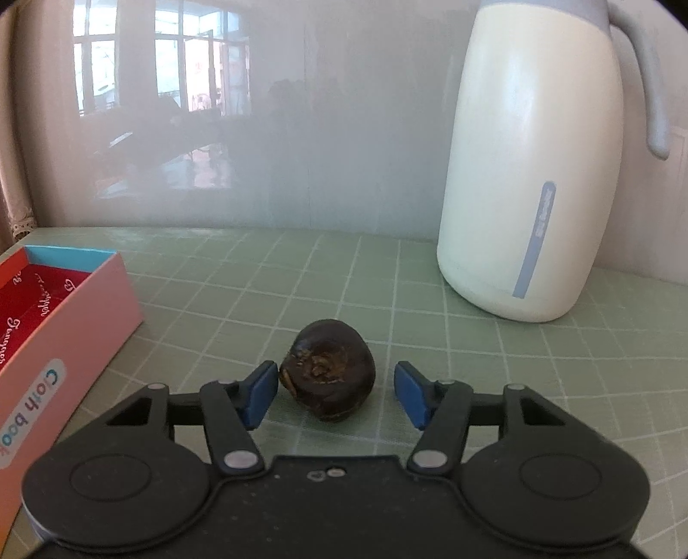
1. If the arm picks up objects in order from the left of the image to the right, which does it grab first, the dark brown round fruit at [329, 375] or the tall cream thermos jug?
the dark brown round fruit
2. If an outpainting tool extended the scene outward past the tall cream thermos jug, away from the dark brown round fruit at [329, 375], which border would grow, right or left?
right
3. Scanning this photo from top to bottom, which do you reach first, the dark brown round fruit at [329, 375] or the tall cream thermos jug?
the tall cream thermos jug
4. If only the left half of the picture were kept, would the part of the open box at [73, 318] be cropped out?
no
